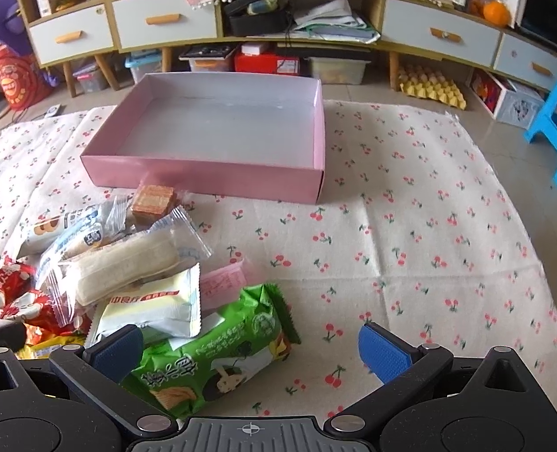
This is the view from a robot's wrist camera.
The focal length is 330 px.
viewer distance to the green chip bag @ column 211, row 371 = 177 millimetres
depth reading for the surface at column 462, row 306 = 255 millimetres
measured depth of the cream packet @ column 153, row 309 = 198 millimetres
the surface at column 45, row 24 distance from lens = 837 millimetres
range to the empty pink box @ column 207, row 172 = 304 millimetres
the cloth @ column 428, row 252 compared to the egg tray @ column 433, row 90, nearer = The cloth
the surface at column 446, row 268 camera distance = 280 millimetres
